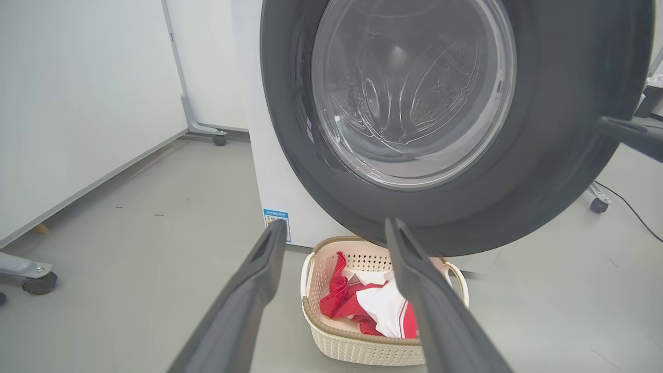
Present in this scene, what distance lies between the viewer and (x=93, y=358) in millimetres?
404

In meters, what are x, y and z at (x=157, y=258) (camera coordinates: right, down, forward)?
(-0.414, 0.191, 0.591)

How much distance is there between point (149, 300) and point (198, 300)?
0.324 ft

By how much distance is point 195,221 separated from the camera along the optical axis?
2.310 feet

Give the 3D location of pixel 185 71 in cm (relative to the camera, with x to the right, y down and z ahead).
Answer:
(-58.6, -43.1, 100.5)

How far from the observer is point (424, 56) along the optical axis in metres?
0.37

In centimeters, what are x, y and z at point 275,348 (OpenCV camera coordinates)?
(-10.2, 31.2, 45.6)

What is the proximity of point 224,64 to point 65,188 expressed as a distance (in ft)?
2.11

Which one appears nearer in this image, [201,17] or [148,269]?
[148,269]

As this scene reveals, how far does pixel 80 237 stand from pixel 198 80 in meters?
0.69

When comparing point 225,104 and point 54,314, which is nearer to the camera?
point 54,314

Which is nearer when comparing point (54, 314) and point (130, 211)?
point (54, 314)

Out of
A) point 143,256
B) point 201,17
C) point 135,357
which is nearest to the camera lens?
point 135,357

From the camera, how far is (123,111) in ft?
2.70

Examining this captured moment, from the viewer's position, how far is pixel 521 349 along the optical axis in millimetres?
525

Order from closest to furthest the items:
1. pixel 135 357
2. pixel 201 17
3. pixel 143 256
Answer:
pixel 135 357 < pixel 143 256 < pixel 201 17

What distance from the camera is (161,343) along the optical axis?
1.457 ft

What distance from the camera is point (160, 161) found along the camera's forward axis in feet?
3.00

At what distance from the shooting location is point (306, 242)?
2.026 ft

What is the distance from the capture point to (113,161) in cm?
82.9

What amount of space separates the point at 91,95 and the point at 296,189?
715 mm

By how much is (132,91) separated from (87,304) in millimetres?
689

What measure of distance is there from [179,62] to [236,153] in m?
0.42
